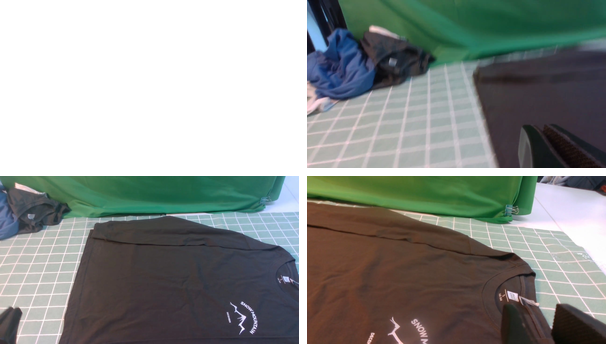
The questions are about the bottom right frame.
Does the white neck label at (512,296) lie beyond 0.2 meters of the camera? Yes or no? Yes
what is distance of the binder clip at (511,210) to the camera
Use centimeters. Approximately 63.3 centimeters
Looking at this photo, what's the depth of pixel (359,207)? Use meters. Approximately 0.584 meters
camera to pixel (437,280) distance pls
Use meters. Approximately 0.385 meters
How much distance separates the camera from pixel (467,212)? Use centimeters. Approximately 64.0 centimeters
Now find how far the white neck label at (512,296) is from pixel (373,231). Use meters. Approximately 0.346 meters
